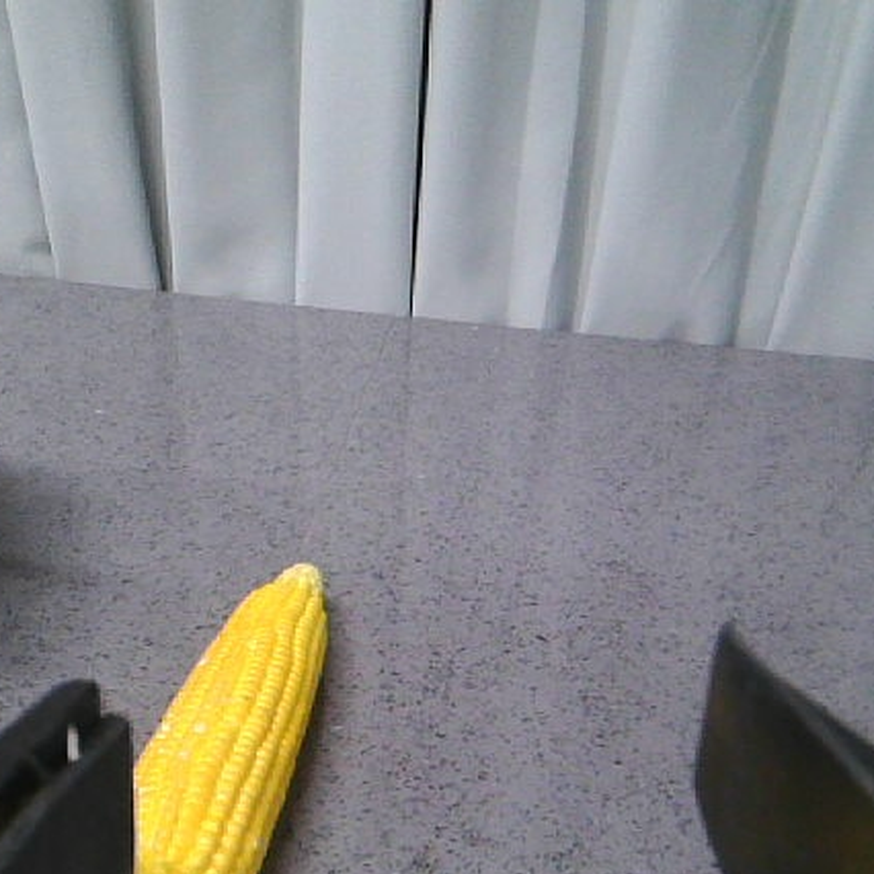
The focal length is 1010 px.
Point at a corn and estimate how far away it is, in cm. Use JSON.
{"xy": [216, 768], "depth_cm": 33.1}
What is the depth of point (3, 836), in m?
0.09
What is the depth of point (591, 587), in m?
0.50
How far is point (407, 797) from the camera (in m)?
0.38
